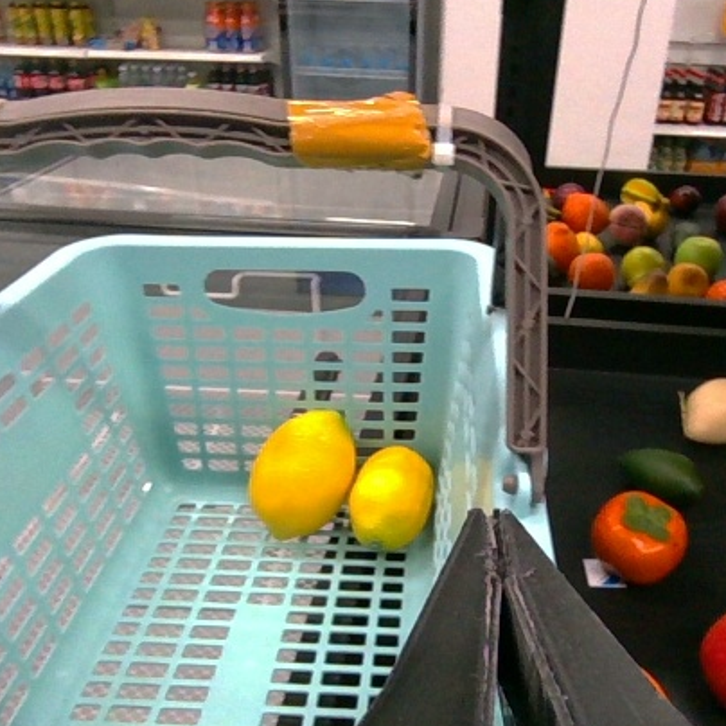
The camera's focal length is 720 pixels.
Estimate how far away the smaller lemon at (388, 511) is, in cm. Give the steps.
Real size ≈ 7.1 cm
Edge pixels: (384, 549), (397, 445)
Size in the image = √((397 - 384)² + (549 - 445)²) = 105 px
Depth = focal length × real size / size in the image = 720 × 7.1 / 105 = 48.7 cm
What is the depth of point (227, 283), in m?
0.481
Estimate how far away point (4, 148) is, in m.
0.249
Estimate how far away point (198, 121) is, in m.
0.245
